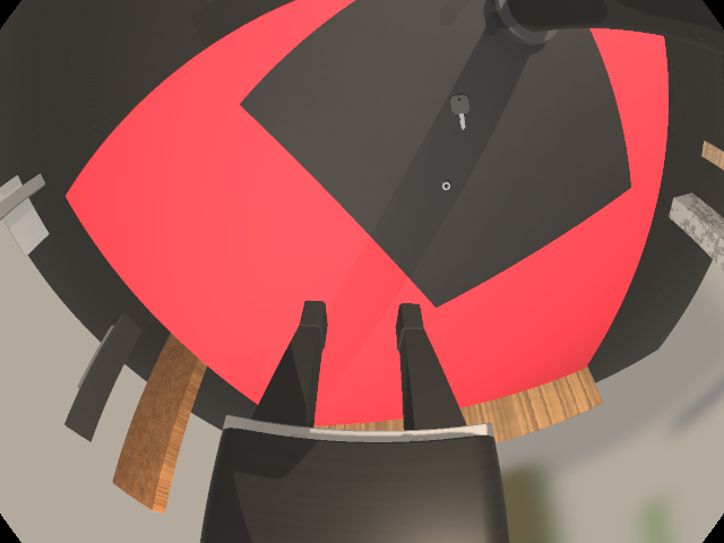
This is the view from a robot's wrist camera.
Question: The surface at (338, 206) to the key @ (459, 106), how far, in inches? No need to be exact. Number only.
Answer: 8

Question: From this vantage point, how far off is the surface at (312, 42), in inches? No need to be exact. Number only.
Answer: 9

Question: the depth at the key @ (459, 106), in inches? No need to be exact. Number only.
Answer: 10

Question: How far is it from the surface at (470, 52) over to the surface at (312, 42), in inches? No need to be exact. Number only.
Answer: 7

Question: Give me the range from the camera to the surface at (338, 206). Give it in inches. No need to be exact. Number only.
Answer: 14

Question: What's the depth of the surface at (128, 209) in this frame, in inches? No need to be exact. Number only.
Answer: 13

Question: Determine whether the surface at (568, 276) or the surface at (214, 359) is closer to the camera.
Answer: surface at (568, 276)

Question: is the surface at (278, 101) further away than 6 inches from cam
Return a boolean.
Answer: true

